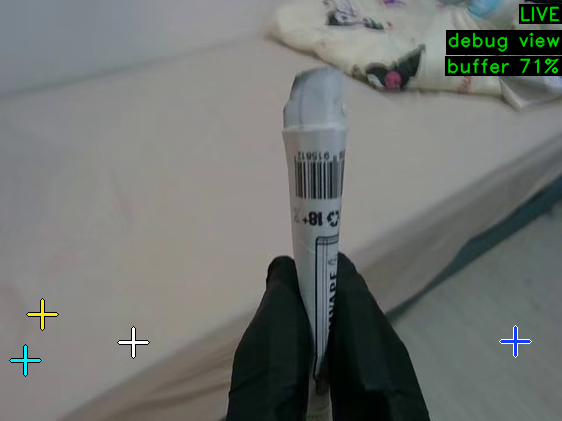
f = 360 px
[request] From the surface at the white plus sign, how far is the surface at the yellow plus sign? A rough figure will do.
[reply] roughly 13 centimeters
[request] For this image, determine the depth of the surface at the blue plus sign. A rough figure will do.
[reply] roughly 87 centimeters
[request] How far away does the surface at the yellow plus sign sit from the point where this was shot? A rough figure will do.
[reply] roughly 46 centimeters
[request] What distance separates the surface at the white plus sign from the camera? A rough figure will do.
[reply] roughly 44 centimeters
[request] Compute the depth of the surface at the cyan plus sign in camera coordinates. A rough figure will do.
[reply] roughly 42 centimeters
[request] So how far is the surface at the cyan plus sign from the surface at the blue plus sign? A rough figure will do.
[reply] roughly 99 centimeters
